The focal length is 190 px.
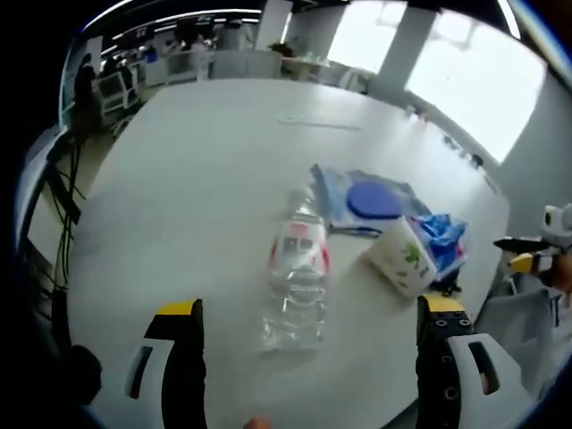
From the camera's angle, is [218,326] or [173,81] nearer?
[218,326]

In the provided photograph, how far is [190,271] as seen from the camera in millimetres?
171

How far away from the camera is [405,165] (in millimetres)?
451

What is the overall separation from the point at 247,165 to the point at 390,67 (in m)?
3.221

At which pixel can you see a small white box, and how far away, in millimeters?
[399, 256], 184 millimeters

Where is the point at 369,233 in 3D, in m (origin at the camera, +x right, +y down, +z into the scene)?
(0.092, 0.019, 0.256)

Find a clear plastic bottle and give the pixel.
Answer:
(296, 279)

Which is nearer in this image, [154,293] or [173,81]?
[154,293]

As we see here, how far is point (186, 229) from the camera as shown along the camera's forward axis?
0.198 meters

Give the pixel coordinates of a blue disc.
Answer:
(374, 200)

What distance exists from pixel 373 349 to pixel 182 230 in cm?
25.9

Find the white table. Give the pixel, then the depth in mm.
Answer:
(197, 170), 262 mm

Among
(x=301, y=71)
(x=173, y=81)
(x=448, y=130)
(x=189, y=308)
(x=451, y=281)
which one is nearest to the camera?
(x=189, y=308)

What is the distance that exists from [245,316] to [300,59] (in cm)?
351.9

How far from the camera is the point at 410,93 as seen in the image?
1947 mm

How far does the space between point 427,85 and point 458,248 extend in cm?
274.9

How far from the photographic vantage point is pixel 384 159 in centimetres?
43.3

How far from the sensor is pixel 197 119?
0.367 m

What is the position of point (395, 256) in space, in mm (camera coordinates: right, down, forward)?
(98, 39, 186)

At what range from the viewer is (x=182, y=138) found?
30.9cm

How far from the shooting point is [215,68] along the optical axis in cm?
82.1
